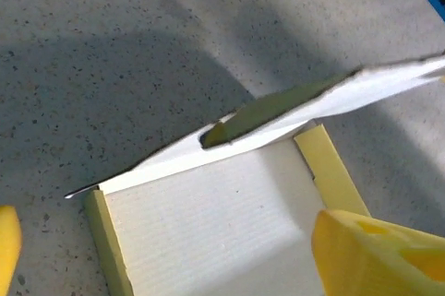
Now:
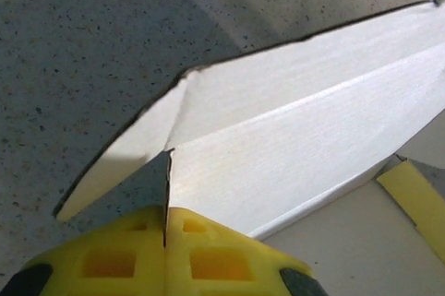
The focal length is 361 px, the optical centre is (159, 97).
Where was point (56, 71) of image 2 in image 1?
[26, 22]
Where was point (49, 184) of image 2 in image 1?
[23, 115]
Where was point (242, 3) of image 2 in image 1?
out of view
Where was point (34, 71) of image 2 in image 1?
[6, 21]
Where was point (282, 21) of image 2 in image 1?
[219, 0]
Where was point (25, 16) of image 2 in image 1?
out of view
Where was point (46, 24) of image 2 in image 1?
out of view
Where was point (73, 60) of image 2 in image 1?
[41, 15]
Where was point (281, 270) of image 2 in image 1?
on the gripper
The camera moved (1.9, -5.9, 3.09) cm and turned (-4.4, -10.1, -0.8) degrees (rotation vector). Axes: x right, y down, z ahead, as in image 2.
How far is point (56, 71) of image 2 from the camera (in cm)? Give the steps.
In image 1: (26, 22)
Lens distortion: small
With the camera's turn undone = (26, 22) rotated by (4.4, 10.1, 0.8) degrees = (94, -5)
Shift in y = -5 - 71 = -76 px
Pixels from centre = -5 - 97 = -102 px
Depth = (focal length · move down - pixels from centre · move ahead) / shift = (361 · (-5.9) - (-102) · 3.09) / (-76) = (-2129.9 - (-315.18)) / (-76) = -1814.72 / (-76) = 23.9 cm
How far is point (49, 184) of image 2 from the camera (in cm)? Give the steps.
In image 1: (23, 115)
Lens distortion: small
With the camera's turn undone = (23, 115) rotated by (4.4, 10.1, 0.8) degrees = (92, 86)
Shift in y = 86 - 184 = -98 px
Pixels from centre = 86 - 97 = -11 px
Depth = (focal length · move down - pixels from centre · move ahead) / shift = (361 · (-5.9) - (-11) · 3.09) / (-98) = (-2129.9 - (-33.99)) / (-98) = -2095.91 / (-98) = 21.4 cm
